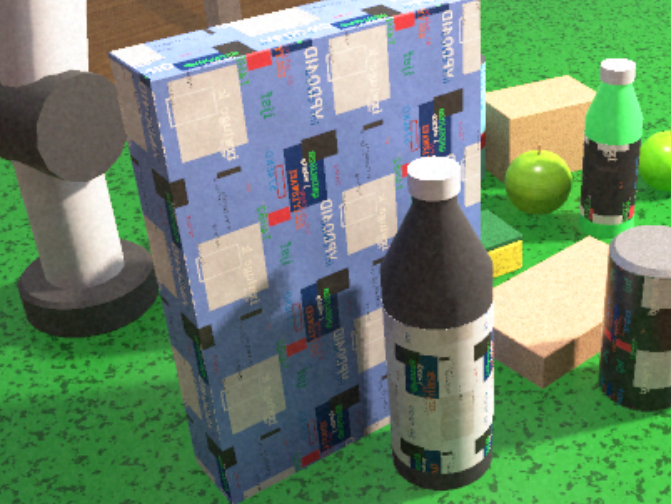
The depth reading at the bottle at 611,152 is eighty-four centimetres.
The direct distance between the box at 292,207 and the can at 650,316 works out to twenty-five centimetres.
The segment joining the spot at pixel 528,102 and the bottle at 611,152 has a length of fifteen centimetres.
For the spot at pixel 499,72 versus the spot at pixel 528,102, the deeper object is the spot at pixel 499,72.
